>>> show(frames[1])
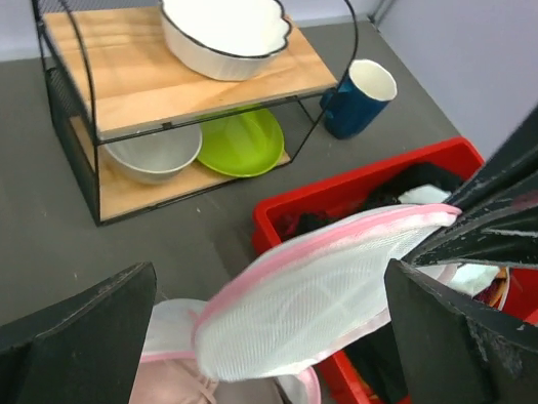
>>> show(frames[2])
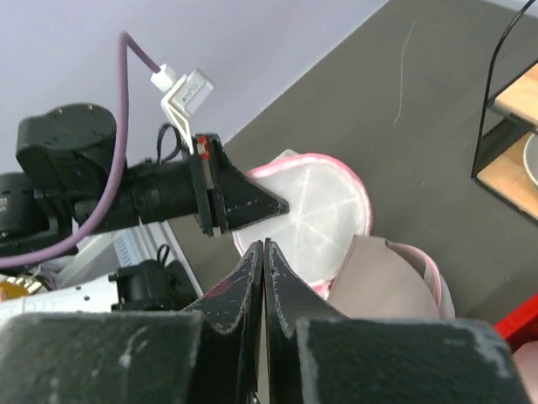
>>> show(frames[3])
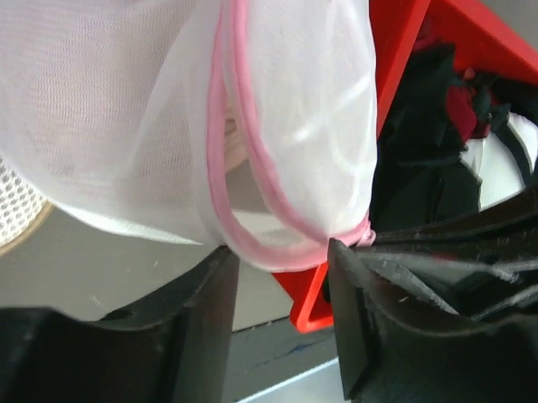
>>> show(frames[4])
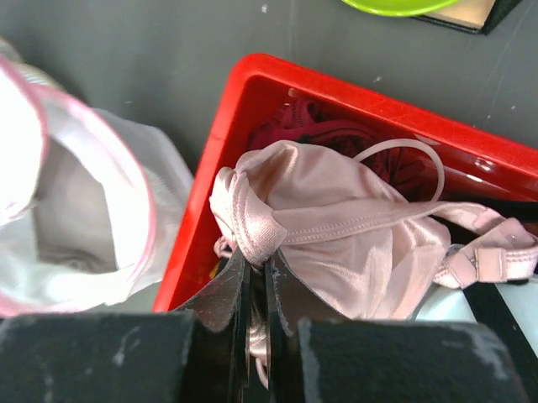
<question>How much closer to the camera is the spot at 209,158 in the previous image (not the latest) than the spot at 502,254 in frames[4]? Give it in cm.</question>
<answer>6.2 cm.</answer>
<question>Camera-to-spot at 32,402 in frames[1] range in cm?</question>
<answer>7.2 cm.</answer>
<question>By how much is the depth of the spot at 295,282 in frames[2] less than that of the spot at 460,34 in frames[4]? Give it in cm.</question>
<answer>14.2 cm.</answer>
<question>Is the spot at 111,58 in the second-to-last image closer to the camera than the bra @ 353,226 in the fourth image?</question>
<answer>Yes.</answer>
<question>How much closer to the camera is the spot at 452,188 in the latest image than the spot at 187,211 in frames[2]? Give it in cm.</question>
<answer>8.3 cm.</answer>
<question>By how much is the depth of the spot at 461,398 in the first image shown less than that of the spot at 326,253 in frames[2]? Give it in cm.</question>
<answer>30.6 cm.</answer>
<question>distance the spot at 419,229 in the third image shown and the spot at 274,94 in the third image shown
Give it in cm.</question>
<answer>12.6 cm.</answer>
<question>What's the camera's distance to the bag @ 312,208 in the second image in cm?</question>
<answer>38.4 cm.</answer>
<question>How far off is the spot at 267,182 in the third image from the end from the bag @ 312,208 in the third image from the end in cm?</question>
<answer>6.1 cm.</answer>
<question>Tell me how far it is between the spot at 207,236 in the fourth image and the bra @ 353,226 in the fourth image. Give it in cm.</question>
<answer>13.2 cm.</answer>
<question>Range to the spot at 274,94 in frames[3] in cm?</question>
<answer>13.2 cm.</answer>
